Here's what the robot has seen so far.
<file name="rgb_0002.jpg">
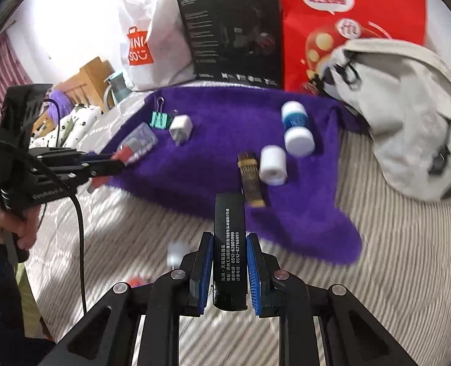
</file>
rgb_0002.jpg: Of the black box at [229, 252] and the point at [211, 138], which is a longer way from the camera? the point at [211, 138]
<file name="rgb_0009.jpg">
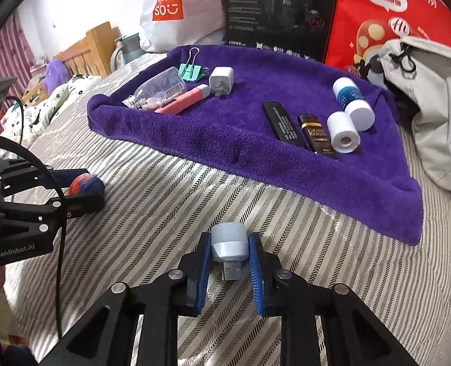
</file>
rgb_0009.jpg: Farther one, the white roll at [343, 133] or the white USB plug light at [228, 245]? the white roll
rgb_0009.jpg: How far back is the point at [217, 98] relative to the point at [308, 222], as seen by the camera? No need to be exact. 0.08 m
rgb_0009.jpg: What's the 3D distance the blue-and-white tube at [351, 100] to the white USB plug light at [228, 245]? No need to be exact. 0.20 m
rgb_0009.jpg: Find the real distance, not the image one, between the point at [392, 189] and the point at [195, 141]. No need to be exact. 0.16 m
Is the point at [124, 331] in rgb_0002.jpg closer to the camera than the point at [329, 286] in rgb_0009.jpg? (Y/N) Y
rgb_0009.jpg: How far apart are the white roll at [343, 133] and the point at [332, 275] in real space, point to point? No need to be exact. 0.12 m
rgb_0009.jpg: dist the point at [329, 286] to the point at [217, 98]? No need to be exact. 0.22 m
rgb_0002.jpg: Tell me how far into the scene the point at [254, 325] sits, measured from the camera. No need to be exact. 0.13 m
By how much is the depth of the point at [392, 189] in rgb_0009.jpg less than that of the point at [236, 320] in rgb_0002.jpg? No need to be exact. 0.04 m
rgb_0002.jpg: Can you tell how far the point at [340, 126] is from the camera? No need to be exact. 0.25 m
